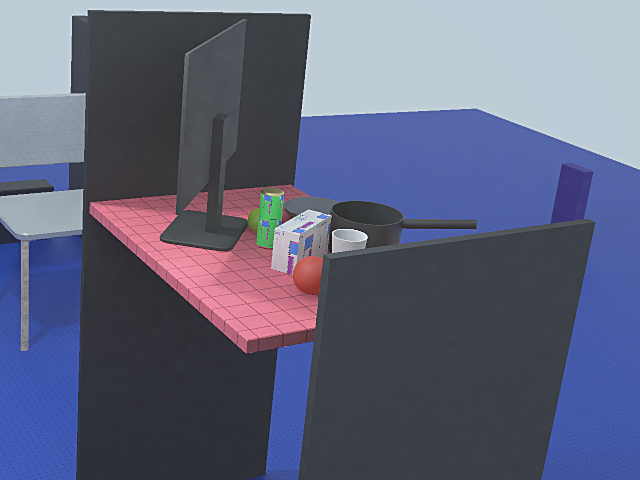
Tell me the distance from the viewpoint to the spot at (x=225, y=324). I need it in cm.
approximately 195 cm
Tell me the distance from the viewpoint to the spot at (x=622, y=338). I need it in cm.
approximately 439 cm
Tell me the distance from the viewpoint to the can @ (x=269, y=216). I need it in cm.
approximately 229 cm
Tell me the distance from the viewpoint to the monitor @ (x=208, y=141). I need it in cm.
approximately 226 cm
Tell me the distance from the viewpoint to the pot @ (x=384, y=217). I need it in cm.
approximately 242 cm
